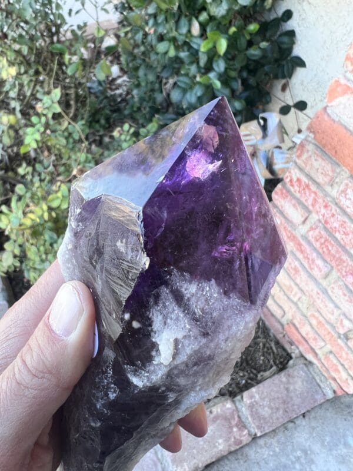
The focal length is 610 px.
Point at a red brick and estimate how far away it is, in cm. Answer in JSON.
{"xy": [282, 398], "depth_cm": 145.9}
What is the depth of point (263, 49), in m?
1.641
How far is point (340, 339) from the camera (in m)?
1.384
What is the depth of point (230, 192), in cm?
84.8
